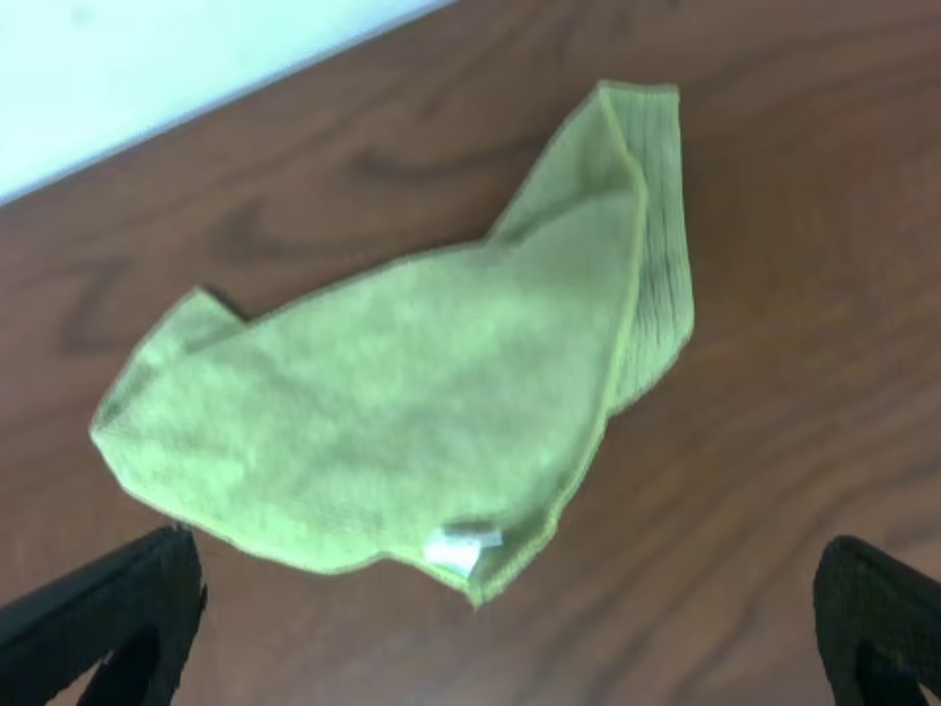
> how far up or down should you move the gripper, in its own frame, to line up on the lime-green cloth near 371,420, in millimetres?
Down 68 mm.
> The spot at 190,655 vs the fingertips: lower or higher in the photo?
Lower.
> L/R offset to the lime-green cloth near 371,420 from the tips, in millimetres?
Left 56 mm.
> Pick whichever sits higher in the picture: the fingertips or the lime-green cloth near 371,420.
The lime-green cloth near 371,420.
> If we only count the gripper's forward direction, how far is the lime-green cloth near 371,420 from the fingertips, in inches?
Roughly 6.3 in.
